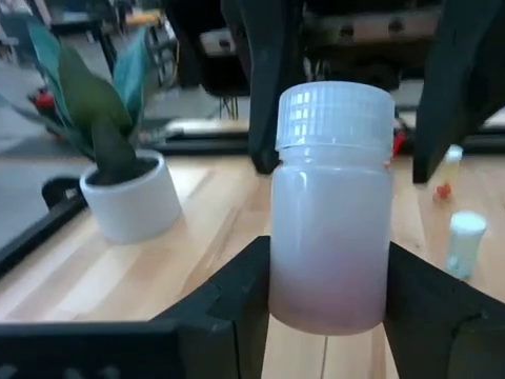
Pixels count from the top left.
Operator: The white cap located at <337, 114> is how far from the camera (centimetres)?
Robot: The estimated depth of the white cap located at <337, 114> from the camera is 8.0 cm.
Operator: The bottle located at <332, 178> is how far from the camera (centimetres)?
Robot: The estimated depth of the bottle located at <332, 178> from the camera is 7.9 cm.
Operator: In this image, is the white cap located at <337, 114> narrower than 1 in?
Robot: yes
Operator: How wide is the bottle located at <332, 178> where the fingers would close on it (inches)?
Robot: A gripper closing on the bottle located at <332, 178> needs an opening of about 1.2 in.
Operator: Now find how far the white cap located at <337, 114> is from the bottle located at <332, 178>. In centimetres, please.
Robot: The real-world distance between the bottle located at <332, 178> and the white cap located at <337, 114> is approximately 1.5 cm.
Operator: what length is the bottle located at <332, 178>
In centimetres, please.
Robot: Along its longest axis, the bottle located at <332, 178> measures 6.0 cm.
